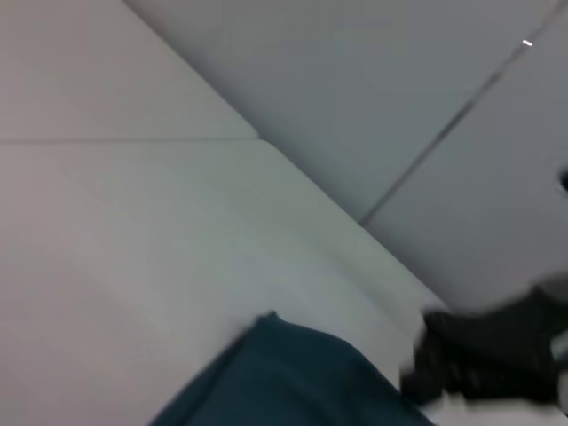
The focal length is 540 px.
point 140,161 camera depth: 54cm.
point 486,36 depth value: 70cm.
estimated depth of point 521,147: 70cm.
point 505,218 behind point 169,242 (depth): 27cm.
